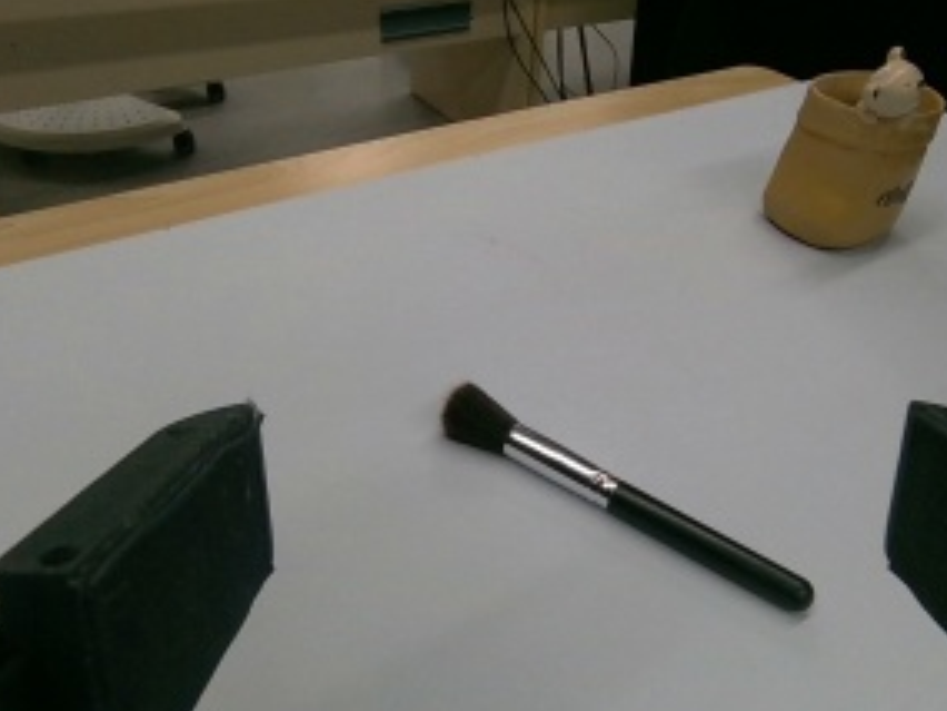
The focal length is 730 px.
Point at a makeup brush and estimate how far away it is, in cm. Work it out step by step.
Pixel: (481, 425)
Endpoints: (449, 403), (800, 610)
Size in pixels = sqrt((800 - 449)^2 + (610 - 403)^2) = 407 px
Physical size: about 14.4 cm
Distance from the camera = focal length * physical size / size in pixels = 730 * 14.4 / 407 = 25.8 cm
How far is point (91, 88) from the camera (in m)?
1.25
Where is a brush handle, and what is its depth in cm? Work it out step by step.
Pixel: (635, 505)
Endpoints: (612, 494), (808, 602)
Size in pixels = sqrt((808 - 612)^2 + (602 - 494)^2) = 224 px
Physical size: about 7.3 cm
Distance from the camera = focal length * physical size / size in pixels = 730 * 7.3 / 224 = 23.8 cm
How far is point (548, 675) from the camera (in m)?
0.22
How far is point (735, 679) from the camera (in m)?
0.22
